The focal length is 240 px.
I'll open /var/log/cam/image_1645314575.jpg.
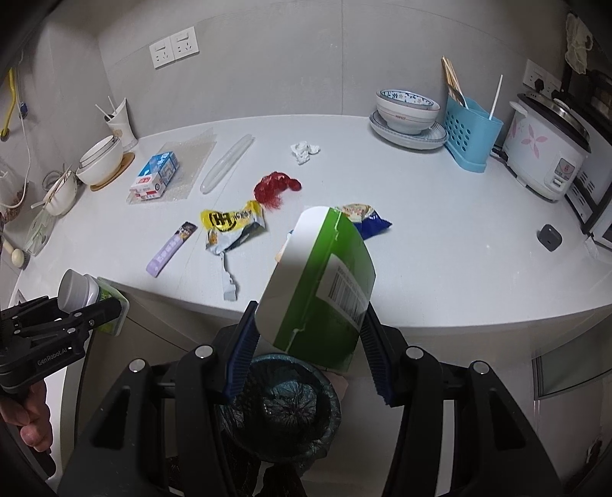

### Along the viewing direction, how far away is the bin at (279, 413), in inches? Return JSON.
{"result_in": 23.6}

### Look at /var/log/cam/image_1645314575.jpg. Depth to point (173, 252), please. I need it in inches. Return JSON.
{"result_in": 12.0}

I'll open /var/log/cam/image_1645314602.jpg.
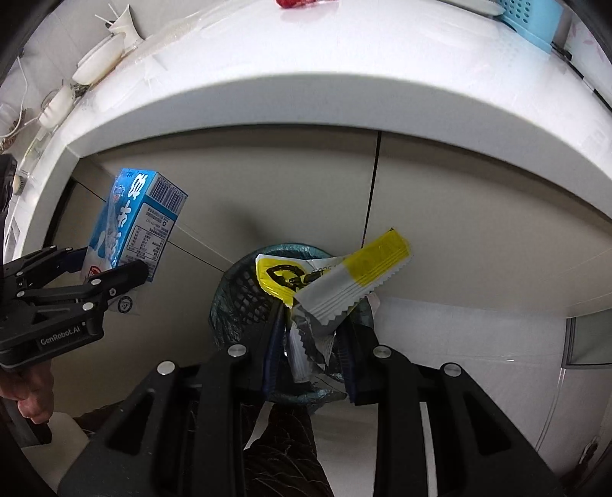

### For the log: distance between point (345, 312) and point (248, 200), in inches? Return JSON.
{"result_in": 9.5}

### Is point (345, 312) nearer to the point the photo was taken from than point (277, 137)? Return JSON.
{"result": true}

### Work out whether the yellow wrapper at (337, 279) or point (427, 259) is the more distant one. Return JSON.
{"result": "point (427, 259)"}

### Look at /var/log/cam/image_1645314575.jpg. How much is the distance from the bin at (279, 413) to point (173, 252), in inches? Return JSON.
{"result_in": 23.3}

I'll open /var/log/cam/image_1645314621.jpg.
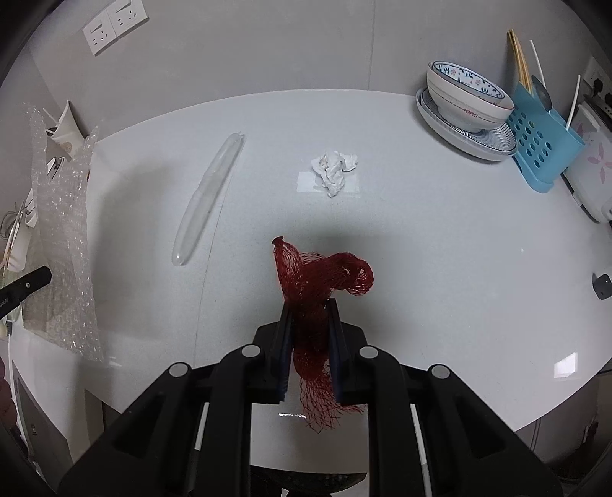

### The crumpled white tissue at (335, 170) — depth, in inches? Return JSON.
{"result_in": 9.5}

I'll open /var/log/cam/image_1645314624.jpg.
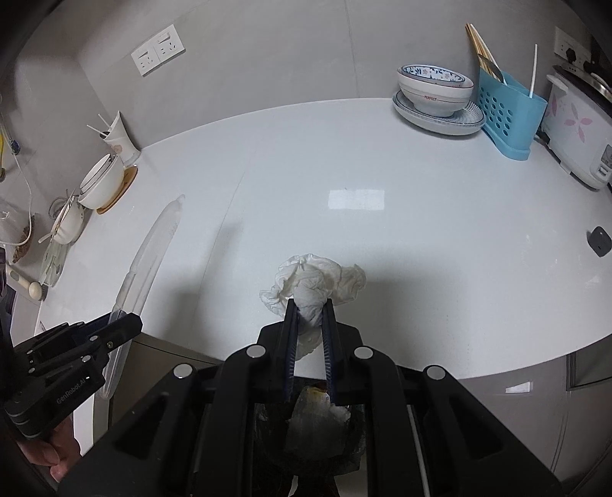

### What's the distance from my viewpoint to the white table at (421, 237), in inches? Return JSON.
{"result_in": 9.8}

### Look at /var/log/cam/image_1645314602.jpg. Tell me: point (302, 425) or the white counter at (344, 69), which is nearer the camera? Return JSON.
{"result": "white counter at (344, 69)"}

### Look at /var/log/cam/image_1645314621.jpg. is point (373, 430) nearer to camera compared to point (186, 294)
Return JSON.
{"result": true}

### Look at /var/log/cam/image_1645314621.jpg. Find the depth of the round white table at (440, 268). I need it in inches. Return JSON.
{"result_in": 8.3}

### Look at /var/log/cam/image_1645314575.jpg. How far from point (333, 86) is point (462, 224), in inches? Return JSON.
{"result_in": 17.7}

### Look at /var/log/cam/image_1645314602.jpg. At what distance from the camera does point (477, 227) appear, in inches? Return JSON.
{"result_in": 8.3}

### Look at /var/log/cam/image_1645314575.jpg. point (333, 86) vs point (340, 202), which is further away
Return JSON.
{"result": "point (333, 86)"}

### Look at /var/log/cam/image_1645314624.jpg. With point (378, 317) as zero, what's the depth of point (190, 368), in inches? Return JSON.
{"result_in": -6.0}

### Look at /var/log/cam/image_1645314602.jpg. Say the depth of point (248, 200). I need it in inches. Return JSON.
{"result_in": 11.6}

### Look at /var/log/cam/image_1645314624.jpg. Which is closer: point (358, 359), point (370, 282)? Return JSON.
{"result": "point (358, 359)"}

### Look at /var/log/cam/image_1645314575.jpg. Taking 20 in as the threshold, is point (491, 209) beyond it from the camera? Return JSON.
{"result": false}

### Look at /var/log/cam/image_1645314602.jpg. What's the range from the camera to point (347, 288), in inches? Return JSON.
{"result_in": 3.6}

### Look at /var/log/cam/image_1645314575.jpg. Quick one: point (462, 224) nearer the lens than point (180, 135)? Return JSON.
{"result": true}

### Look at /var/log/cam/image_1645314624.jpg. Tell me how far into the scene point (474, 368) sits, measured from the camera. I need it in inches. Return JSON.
{"result_in": 6.5}

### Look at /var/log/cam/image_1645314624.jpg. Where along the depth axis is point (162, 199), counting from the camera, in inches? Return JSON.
{"result_in": 15.7}

